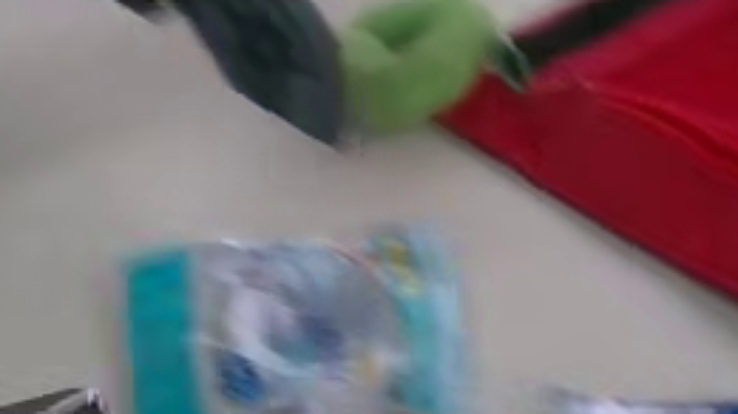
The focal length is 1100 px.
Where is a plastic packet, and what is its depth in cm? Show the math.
Pixel: (325, 336)
Edge pixels: (131, 355), (461, 318)
Apparent span = sqrt((461 - 131)**2 + (355 - 318)**2) = 332 px
True span ~ 9.4 cm
Distance from the camera = focal length * true span / apparent span = 1100 * 9.4 / 332 = 31.1 cm
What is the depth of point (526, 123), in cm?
38.8
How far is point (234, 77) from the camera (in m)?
0.316
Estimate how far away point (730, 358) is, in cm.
31.6
